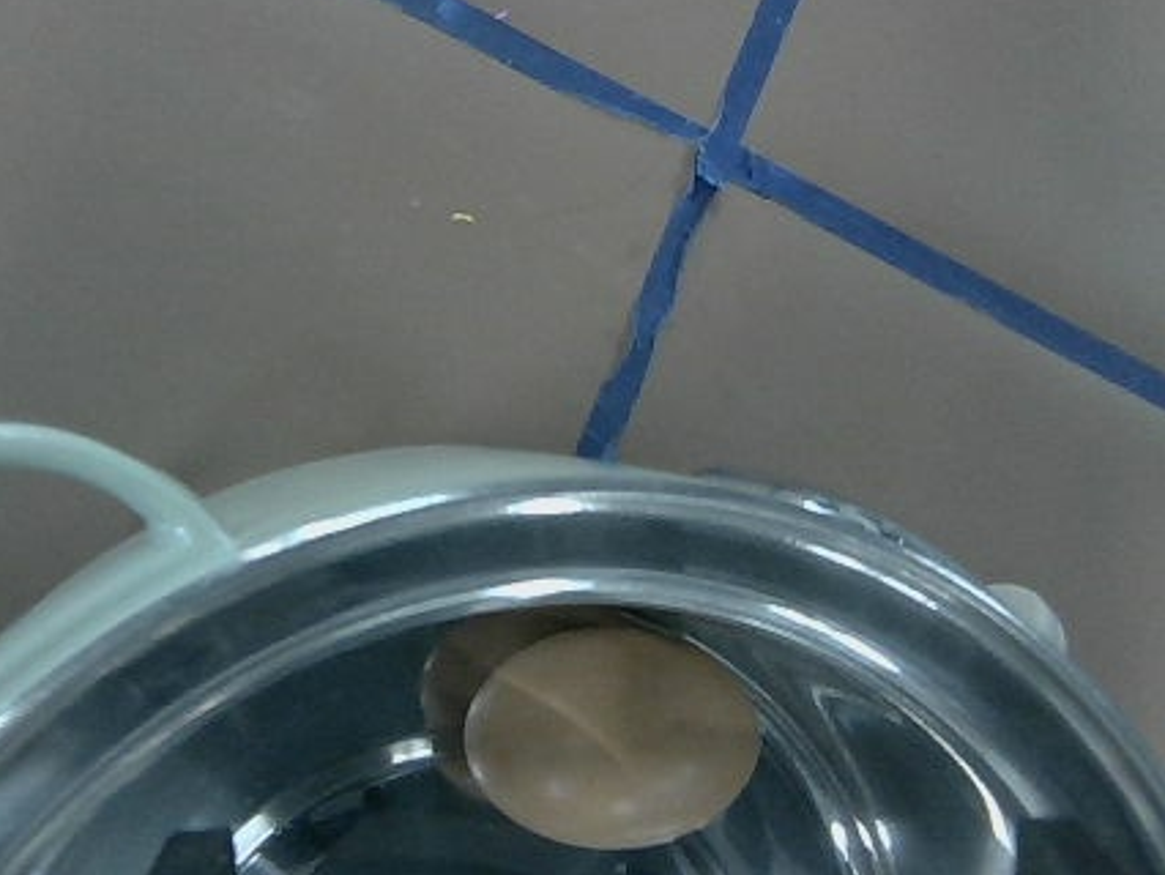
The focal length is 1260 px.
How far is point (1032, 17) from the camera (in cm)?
38.7
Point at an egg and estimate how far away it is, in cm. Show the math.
Location: (611, 739)
Edges: (463, 738), (758, 738)
Size in the image = 758 - 463 = 295 px
Actual size ~ 6.1 cm
Depth = focal length * actual size / size in the image = 1260 * 6.1 / 295 = 26.1 cm
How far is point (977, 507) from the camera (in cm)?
37.5
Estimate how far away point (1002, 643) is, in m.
0.245
